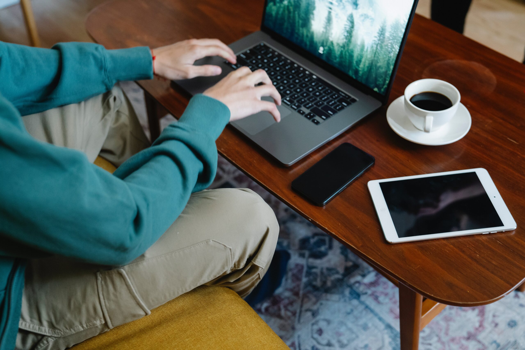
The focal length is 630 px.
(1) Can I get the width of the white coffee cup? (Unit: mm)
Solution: 87 millimeters
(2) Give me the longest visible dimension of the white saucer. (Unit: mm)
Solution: 135 millimeters
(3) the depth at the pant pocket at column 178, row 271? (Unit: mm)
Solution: 935 millimeters
